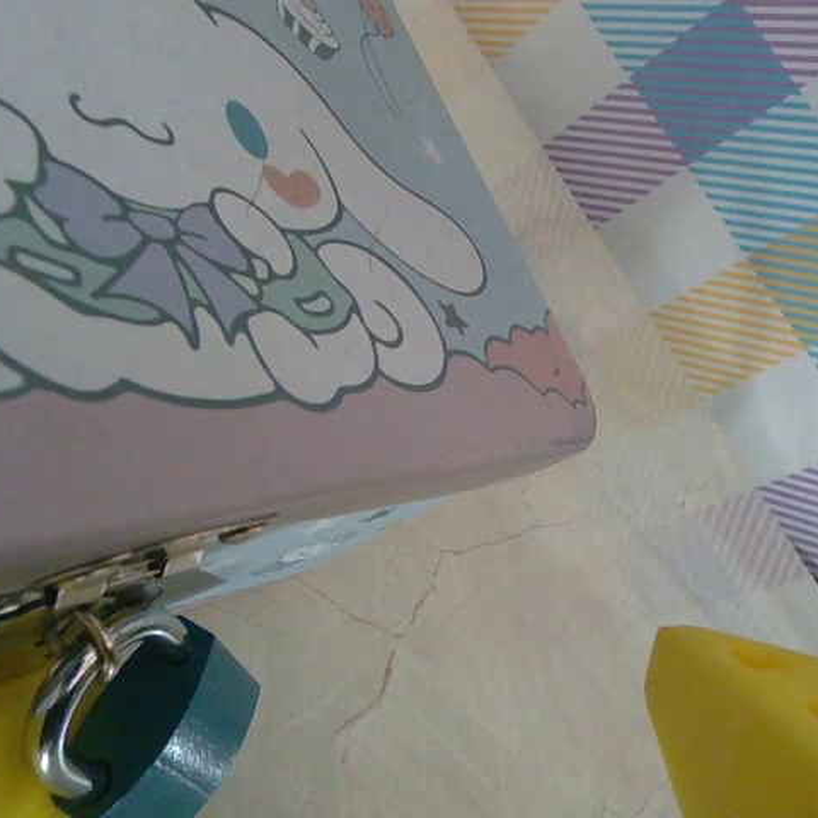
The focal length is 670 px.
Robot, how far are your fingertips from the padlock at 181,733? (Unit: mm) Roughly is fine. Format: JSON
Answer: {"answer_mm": 30}
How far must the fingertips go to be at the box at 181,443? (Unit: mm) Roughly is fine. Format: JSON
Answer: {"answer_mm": 56}
